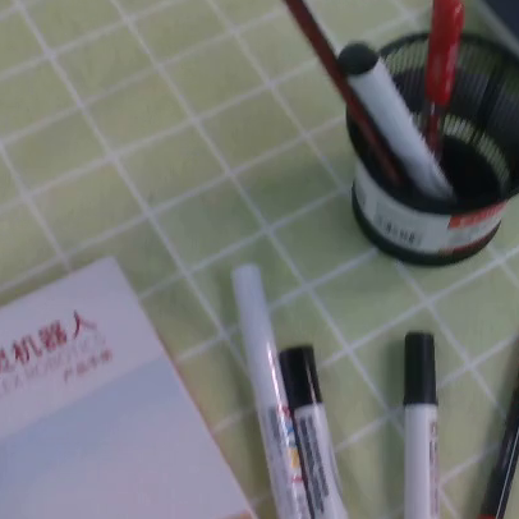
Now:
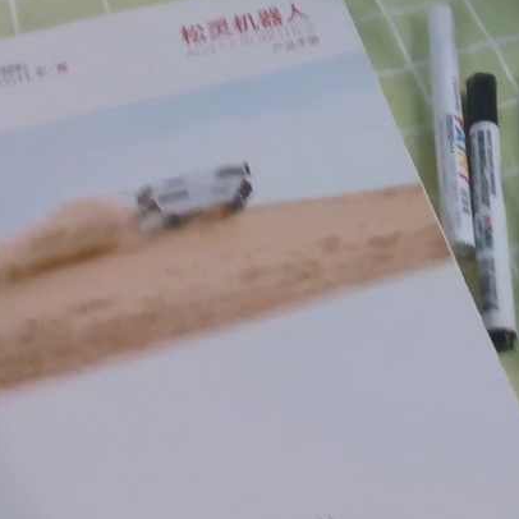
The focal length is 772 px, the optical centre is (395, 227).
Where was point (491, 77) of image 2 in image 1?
[307, 349]
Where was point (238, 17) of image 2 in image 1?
[17, 343]
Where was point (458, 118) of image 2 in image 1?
[281, 406]
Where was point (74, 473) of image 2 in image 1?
out of view
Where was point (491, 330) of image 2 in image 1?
out of view
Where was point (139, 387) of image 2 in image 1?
out of view
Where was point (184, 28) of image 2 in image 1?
out of view
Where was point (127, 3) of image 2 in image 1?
out of view
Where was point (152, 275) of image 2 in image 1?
out of view
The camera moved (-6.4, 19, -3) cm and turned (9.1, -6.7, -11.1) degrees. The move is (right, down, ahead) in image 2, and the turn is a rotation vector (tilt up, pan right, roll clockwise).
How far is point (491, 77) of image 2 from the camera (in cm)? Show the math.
Match in image 1: (307, 349)
Lens distortion: small
Without the rotation = (307, 349) rotated by (-9.1, 6.7, 11.1) degrees = (361, 465)
Parallax in y = 465 - 77 = 388 px
Pixels from centre = 465 - 227 = 238 px
Depth = (focal length · move down - pixels from centre · move ahead) / parallax = (772 · 19 - 238 · (-3)) / 388 = (14668 - (-714)) / 388 = 15382 / 388 = 39.6 cm
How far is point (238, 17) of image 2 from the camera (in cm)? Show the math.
Match in image 1: (17, 343)
Lens distortion: small
Without the rotation = (17, 343) rotated by (-9.1, 6.7, 11.1) degrees = (88, 396)
Parallax in y = 396 - 17 = 379 px
Pixels from centre = 396 - 227 = 169 px
Depth = (focal length · move down - pixels from centre · move ahead) / parallax = (772 · 19 - 169 · (-3)) / 379 = (14668 - (-507)) / 379 = 15175 / 379 = 40.0 cm
